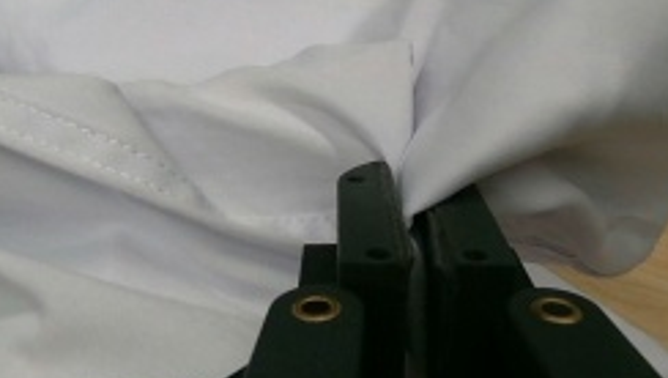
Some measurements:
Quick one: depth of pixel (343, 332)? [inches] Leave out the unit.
2.6
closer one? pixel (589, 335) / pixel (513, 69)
pixel (589, 335)
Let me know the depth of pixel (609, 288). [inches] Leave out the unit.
9.7
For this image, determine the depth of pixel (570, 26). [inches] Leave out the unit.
3.8
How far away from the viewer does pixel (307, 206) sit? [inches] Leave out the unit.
5.5
